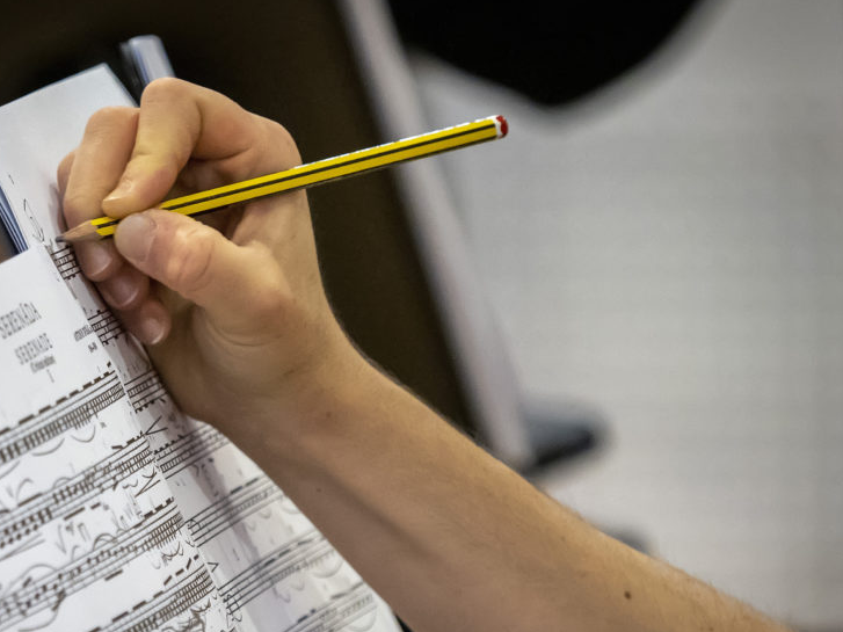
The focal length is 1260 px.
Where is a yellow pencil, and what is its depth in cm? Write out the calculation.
Location: (314, 172)
Opposite edges: (64, 238), (502, 123)
Size in pixels = sqrt((502 - 64)^2 + (238 - 123)^2) = 453 px
Physical size: about 16.0 cm
Distance from the camera = focal length * physical size / size in pixels = 1260 * 16.0 / 453 = 44.5 cm
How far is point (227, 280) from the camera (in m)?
0.446
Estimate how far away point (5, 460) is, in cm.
41.2
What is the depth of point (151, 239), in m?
0.439
